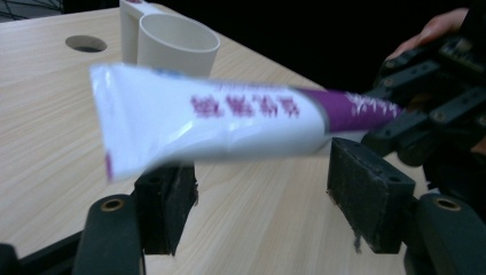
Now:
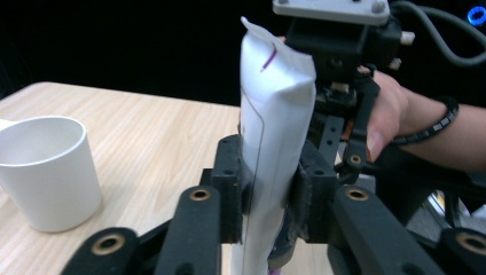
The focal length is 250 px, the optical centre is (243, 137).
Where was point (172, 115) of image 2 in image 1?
[266, 72]
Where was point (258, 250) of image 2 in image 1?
moved
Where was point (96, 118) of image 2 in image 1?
hidden
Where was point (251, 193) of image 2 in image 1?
moved
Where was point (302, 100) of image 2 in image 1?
moved
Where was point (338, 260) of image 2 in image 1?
on the gripper
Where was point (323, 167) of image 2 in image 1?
on the gripper
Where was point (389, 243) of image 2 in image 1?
on the gripper
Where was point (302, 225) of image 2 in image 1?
on the gripper
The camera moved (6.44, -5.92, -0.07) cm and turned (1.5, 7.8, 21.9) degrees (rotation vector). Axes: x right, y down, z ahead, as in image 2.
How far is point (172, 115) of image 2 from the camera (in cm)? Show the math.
In image 1: (266, 72)
Lens distortion: small
Without the rotation = (266, 72) rotated by (-1.5, -7.8, -21.9) degrees = (208, 81)
Parallax in x = 208 - 172 = 36 px
Pixels from centre = 208 - 243 = -35 px
Depth = (focal length * move right - pixels from centre * move ahead) / parallax = (250 * 6.44 - (-35) * (-0.07)) / 36 = (1610 - 2.45) / 36 = 1607.55 / 36 = 44.7 cm
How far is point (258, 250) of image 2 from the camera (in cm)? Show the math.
In image 1: it moved, so can't triangulate
Depth: about 11.2 cm
